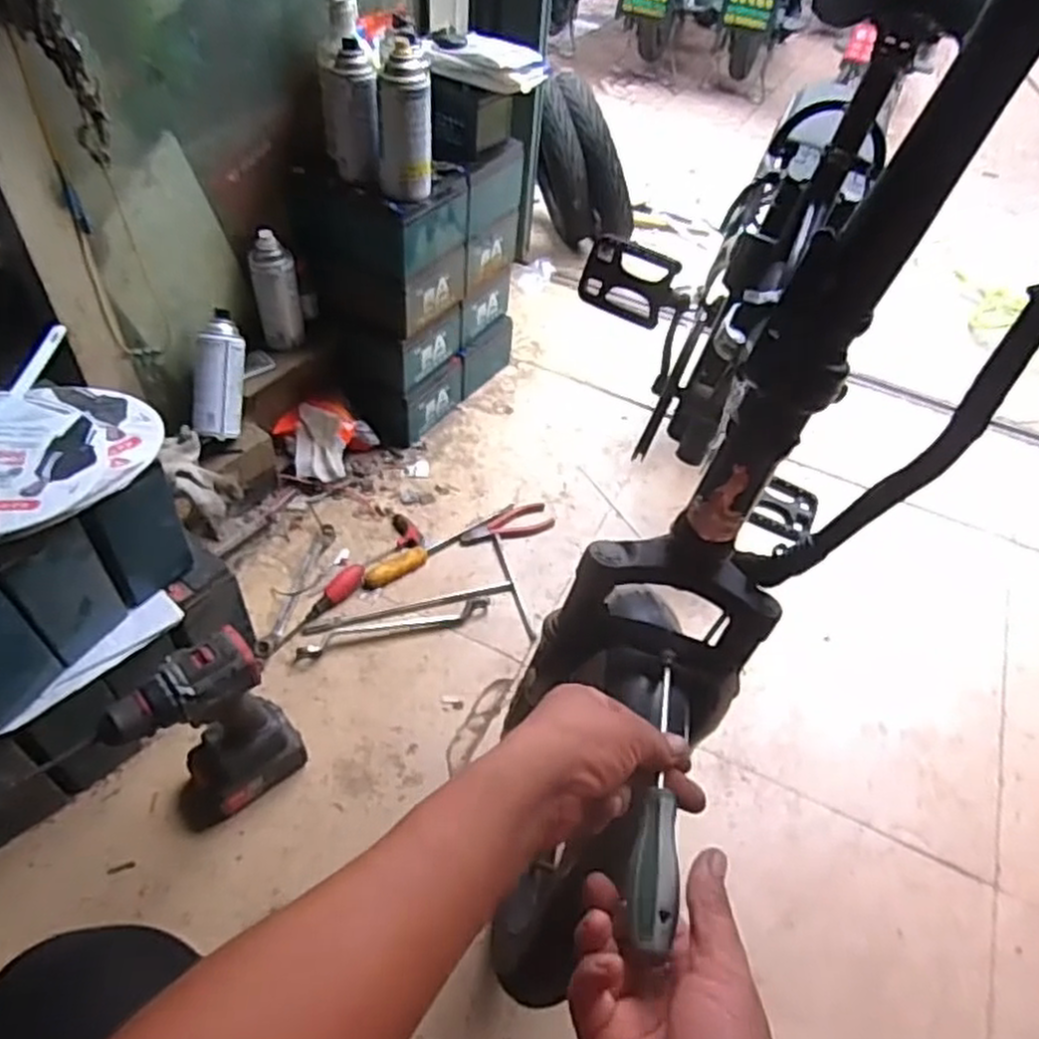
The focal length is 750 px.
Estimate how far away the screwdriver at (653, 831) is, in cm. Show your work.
Edges: (664, 667), (662, 960)
Physical size across the line of sight ≈ 18.3 cm
Apparent size = √((664 - 662)² + (960 - 667)²) = 293 px
Depth = focal length · physical size / apparent size = 750 · 18.3 / 293 = 46.8 cm
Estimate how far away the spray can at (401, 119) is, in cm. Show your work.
Edges: (403, 35), (407, 202)
Physical size across the line of sight ≈ 21.0 cm
Apparent size = √((407 - 403)² + (202 - 35)²) = 167 px
Depth = focal length · physical size / apparent size = 750 · 21.0 / 167 = 94.3 cm
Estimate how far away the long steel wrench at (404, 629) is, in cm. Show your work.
Edges: (294, 651), (488, 606)
Physical size across the line of sight ≈ 26.1 cm
Apparent size = √((488 - 294)² + (651 - 606)²) = 199 px
Depth = focal length · physical size / apparent size = 750 · 26.1 / 199 = 98.4 cm
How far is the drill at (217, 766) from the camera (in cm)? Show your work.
Edges: (41, 772), (243, 634)
Physical size across the line of sight ≈ 24.6 cm
Apparent size = √((243 - 41)² + (772 - 634)²) = 245 px
Depth = focal length · physical size / apparent size = 750 · 24.6 / 245 = 75.3 cm
